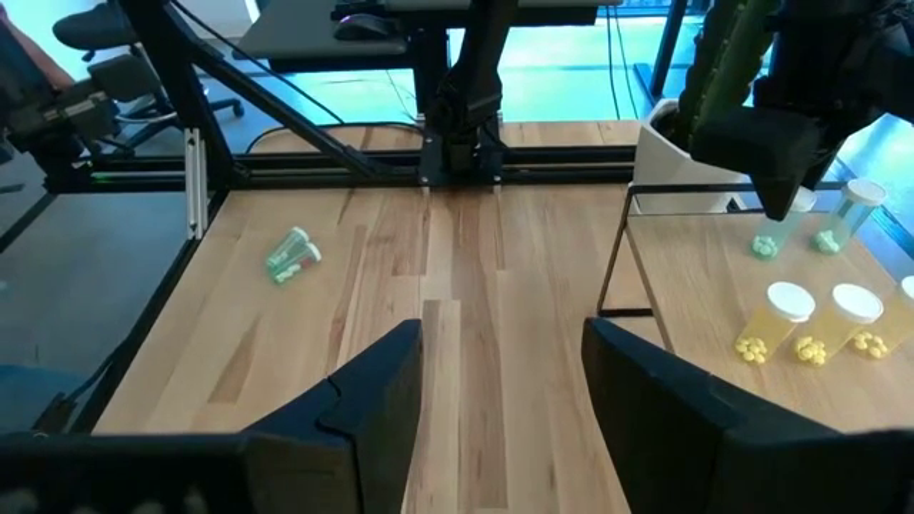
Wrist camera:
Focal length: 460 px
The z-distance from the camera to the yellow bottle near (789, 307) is 0.28 m.
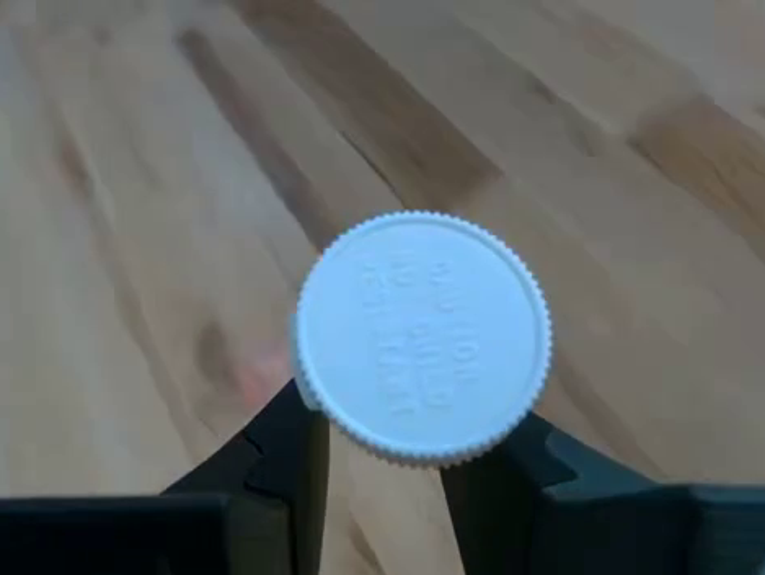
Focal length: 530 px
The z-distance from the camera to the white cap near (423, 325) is 0.07 m.
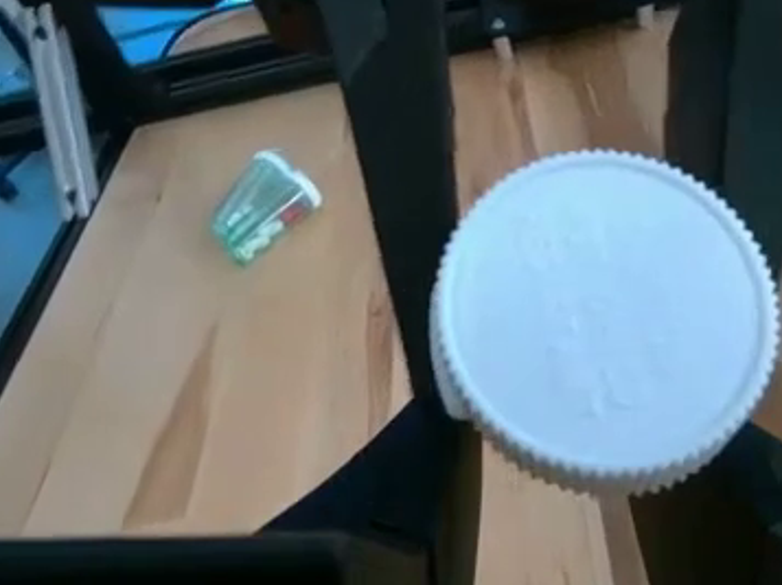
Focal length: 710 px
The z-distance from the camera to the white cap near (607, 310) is 0.07 m.
